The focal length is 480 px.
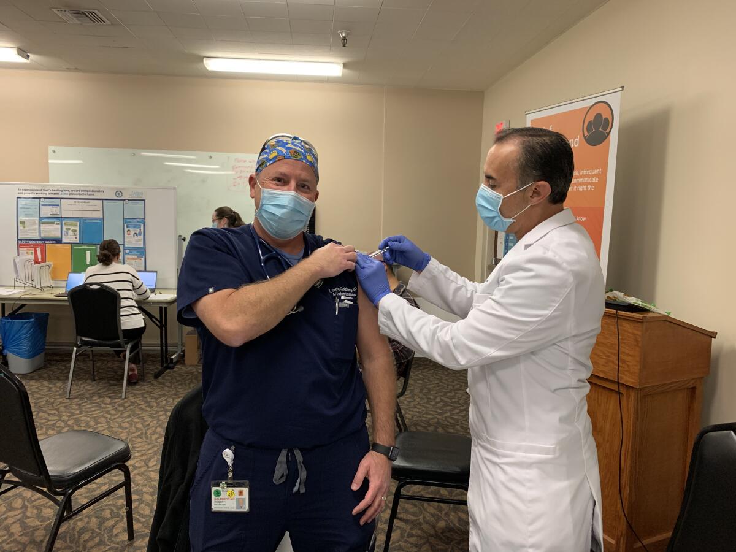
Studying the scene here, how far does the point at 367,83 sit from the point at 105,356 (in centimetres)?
398

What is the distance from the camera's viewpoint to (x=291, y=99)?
507cm

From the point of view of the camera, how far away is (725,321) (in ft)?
6.96

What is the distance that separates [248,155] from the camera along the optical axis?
5.11 m

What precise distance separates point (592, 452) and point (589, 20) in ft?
10.00

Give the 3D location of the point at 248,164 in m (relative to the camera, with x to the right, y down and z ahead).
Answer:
(-1.28, -1.20, 5.12)

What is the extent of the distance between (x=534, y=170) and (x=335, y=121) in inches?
164

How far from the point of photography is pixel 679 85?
241 centimetres

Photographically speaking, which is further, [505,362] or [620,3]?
[620,3]

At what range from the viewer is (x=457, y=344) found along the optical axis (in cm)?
121

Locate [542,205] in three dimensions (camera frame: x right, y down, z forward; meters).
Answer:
(0.48, -0.19, 1.32)

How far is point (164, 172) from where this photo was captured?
16.6ft

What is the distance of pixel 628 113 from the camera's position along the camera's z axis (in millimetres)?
2822

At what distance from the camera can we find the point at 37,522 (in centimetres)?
227

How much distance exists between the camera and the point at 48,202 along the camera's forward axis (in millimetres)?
4781

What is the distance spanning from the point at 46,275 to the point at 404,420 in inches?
153

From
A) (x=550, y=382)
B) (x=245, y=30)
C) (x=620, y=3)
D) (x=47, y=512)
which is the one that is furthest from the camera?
(x=245, y=30)

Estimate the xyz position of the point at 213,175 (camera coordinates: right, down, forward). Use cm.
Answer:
(-165, -107, 509)

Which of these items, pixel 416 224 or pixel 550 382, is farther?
pixel 416 224

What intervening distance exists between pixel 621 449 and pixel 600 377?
299 mm

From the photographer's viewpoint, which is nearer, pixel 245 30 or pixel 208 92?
pixel 245 30

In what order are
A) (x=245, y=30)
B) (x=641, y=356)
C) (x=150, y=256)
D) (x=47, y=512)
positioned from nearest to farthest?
(x=641, y=356) → (x=47, y=512) → (x=245, y=30) → (x=150, y=256)

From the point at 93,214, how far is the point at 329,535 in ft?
15.6
